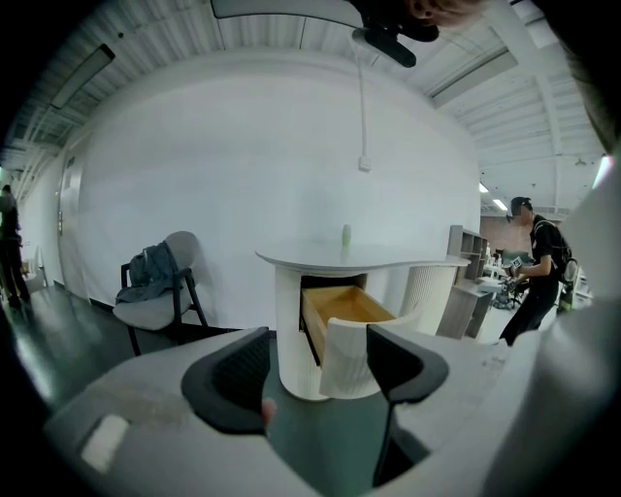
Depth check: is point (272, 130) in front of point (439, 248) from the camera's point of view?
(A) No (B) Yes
(B) Yes
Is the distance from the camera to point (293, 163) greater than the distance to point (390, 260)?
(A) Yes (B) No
(A) Yes
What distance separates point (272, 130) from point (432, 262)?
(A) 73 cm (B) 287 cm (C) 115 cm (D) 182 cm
(C) 115 cm
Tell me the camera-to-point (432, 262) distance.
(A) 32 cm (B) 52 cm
(B) 52 cm
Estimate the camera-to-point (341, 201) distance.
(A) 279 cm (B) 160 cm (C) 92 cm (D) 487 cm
(C) 92 cm
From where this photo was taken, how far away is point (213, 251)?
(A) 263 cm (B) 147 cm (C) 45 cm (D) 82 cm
(D) 82 cm
